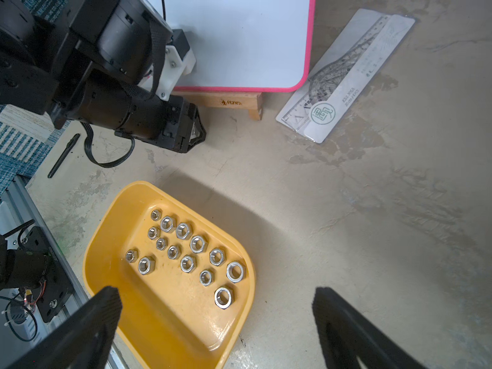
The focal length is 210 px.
which way to nudge the arm for the silver nut at <235, 269>, left or right
Reply in plain English. -> Right, as far as I can tell.
How far must I push the gripper forward so the fingertips line up with the silver nut at <235, 269> in cm? Reply in plain English. -> 14.7 cm more.
